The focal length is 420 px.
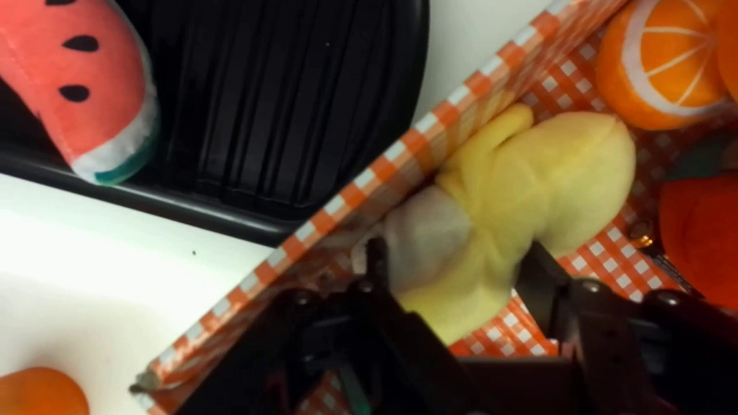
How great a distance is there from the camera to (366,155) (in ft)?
0.593

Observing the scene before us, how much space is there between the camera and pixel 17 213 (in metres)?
0.221

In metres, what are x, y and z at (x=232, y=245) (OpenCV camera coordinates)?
(-0.071, 0.019, 0.218)

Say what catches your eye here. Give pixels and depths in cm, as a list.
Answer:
- yellow banana plush (554, 167): 14.9 cm
- orange-slice plush (663, 69): 15.2 cm

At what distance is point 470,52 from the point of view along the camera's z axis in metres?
0.202

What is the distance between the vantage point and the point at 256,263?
0.218 metres

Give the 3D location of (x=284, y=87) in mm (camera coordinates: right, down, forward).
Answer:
(-42, -59, 205)

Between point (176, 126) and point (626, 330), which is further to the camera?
point (176, 126)

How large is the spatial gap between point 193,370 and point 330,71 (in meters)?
0.141

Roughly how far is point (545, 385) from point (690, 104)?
127 mm

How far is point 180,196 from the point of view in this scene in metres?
0.192

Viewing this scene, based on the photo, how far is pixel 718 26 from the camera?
0.134 meters

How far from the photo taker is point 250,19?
0.201 meters

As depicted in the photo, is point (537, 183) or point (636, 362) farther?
point (537, 183)

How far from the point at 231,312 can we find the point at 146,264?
13.2cm

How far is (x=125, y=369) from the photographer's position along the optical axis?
0.228m

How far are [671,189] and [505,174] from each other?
8.1cm

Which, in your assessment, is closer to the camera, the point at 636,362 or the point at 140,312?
the point at 636,362
